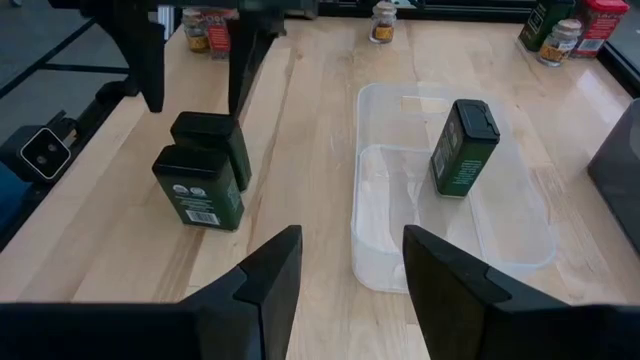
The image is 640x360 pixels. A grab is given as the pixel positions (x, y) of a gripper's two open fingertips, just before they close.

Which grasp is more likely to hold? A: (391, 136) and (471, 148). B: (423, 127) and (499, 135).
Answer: B

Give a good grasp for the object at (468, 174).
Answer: [[420, 127], [511, 154]]

